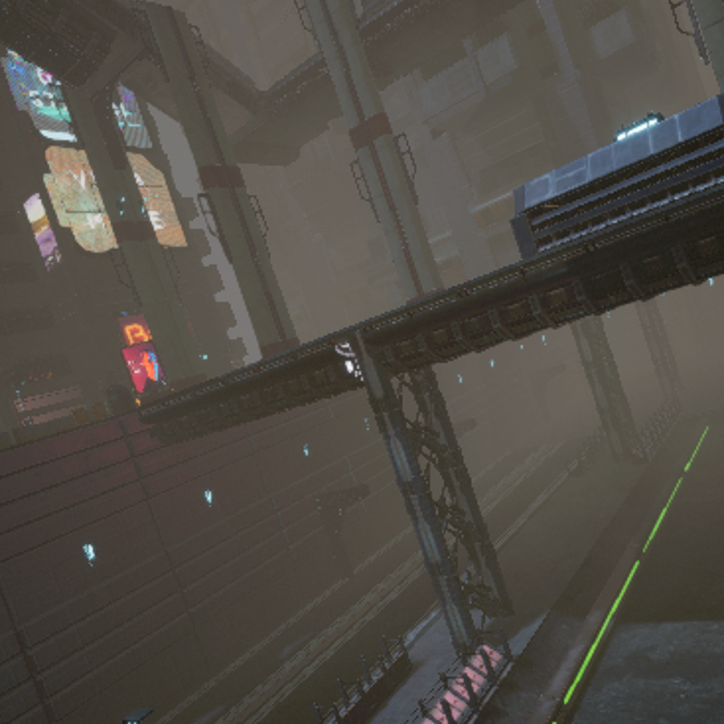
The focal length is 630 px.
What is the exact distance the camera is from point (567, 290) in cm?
1636

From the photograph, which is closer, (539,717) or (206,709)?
(539,717)

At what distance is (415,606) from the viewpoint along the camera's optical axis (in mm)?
27747

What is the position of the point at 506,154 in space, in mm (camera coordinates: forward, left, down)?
(41883, -9962, -14086)

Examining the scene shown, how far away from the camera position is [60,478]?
26437 mm

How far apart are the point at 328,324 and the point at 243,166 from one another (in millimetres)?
18863

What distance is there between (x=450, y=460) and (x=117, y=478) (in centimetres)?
1408

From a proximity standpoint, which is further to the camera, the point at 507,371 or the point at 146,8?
the point at 507,371

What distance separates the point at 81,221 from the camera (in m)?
41.3

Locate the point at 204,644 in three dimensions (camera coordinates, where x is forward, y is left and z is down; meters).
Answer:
(29.00, 6.63, 12.34)

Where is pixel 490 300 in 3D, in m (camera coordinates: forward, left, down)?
(17.71, -3.75, -1.75)

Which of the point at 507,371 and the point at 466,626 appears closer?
the point at 466,626

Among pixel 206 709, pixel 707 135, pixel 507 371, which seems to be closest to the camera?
pixel 707 135

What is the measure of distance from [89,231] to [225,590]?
2384 cm

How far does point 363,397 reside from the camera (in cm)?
4034

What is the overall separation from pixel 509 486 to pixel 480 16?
92.0 feet

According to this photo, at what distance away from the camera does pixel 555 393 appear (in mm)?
62018

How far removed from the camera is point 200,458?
102 ft

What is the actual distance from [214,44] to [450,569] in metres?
69.6

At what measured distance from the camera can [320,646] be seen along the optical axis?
1084 inches

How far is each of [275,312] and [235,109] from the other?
44.2ft

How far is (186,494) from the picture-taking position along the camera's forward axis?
3025 centimetres

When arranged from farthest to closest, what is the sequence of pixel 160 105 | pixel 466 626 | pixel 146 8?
pixel 160 105
pixel 146 8
pixel 466 626
